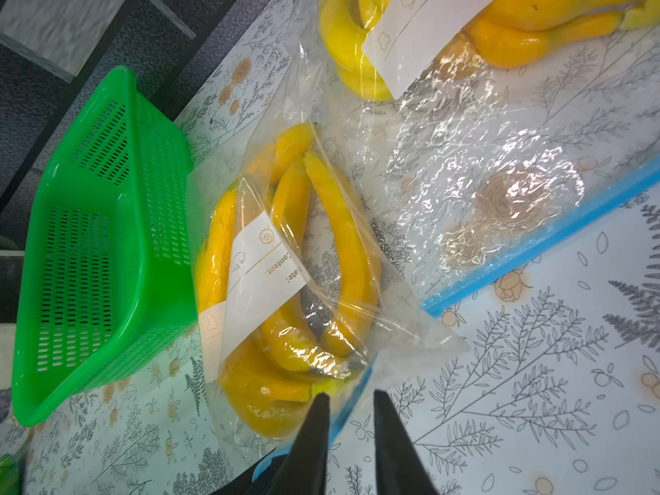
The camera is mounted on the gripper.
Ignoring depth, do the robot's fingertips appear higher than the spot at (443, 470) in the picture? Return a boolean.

True.

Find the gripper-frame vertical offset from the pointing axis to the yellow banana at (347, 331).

Go 1.9 inches down.

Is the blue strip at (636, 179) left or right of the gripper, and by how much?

From here, 6.8 inches to the right.

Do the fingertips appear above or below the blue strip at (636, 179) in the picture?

In the picture, the fingertips are below the blue strip at (636, 179).

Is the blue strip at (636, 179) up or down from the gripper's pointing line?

Shift up.

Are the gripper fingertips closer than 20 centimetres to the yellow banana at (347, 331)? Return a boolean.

True

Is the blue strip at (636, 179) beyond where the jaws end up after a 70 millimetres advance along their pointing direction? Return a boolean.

True

